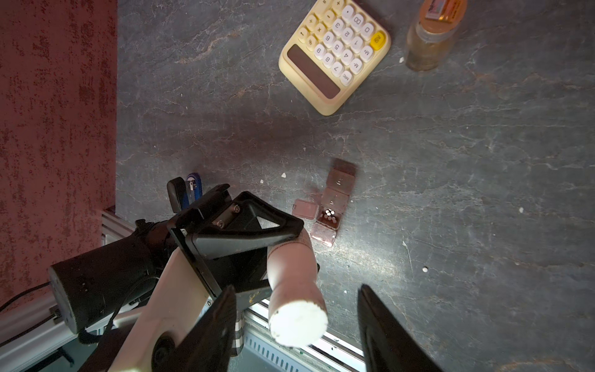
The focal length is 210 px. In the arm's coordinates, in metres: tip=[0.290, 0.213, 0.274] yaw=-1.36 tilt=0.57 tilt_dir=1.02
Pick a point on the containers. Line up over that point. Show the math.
Containers: pixel (336, 193)
Where the gripper would land: (361, 200)
Gap right in the picture ≈ -0.035 m
Gap up in the picture ≈ 0.013 m
Picture right, in the arm's axes = (cos(yaw), sin(yaw)) = (cos(-1.36), sin(-1.36)) = (0.209, -0.978)
Picture up, in the arm's axes = (-sin(yaw), cos(yaw)) = (0.978, 0.209)
Move = gap right × picture right + gap up × picture up = -0.035 × (0.209, -0.978) + 0.013 × (0.978, 0.209) = (0.005, 0.037) m
New position = tip + move = (0.290, 0.213) + (0.005, 0.037) = (0.295, 0.250) m
Length of the move = √(0.005² + 0.037²) = 0.037 m
Lined up already (within 0.02 m)? 0.037 ≥ 0.02, so no
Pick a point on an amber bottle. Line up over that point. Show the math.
Amber bottle: pixel (431, 35)
Where the gripper would land: (361, 200)
Gap right in the picture ≈ 0.073 m
Gap up in the picture ≈ 0.172 m
Picture right, in the arm's axes = (cos(yaw), sin(yaw)) = (cos(-1.36), sin(-1.36)) = (0.209, -0.978)
Picture up, in the arm's axes = (-sin(yaw), cos(yaw)) = (0.978, 0.209)
Move = gap right × picture right + gap up × picture up = 0.073 × (0.209, -0.978) + 0.172 × (0.978, 0.209) = (0.183, -0.035) m
New position = tip + move = (0.290, 0.213) + (0.183, -0.035) = (0.473, 0.178) m
Length of the move = √(0.183² + (-0.035)²) = 0.186 m
Lined up already (within 0.02 m)? 0.186 ≥ 0.02, so no
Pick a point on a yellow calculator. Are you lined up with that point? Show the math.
Yellow calculator: pixel (335, 51)
Where the gripper would land: (361, 200)
Gap right in the picture ≈ -0.036 m
Gap up in the picture ≈ 0.204 m
Picture right, in the arm's axes = (cos(yaw), sin(yaw)) = (cos(-1.36), sin(-1.36)) = (0.209, -0.978)
Picture up, in the arm's axes = (-sin(yaw), cos(yaw)) = (0.978, 0.209)
Move = gap right × picture right + gap up × picture up = -0.036 × (0.209, -0.978) + 0.204 × (0.978, 0.209) = (0.192, 0.078) m
New position = tip + move = (0.290, 0.213) + (0.192, 0.078) = (0.482, 0.291) m
Length of the move = √(0.192² + 0.078²) = 0.207 m
Lined up (within 0.02 m)? 0.207 ≥ 0.02, so no
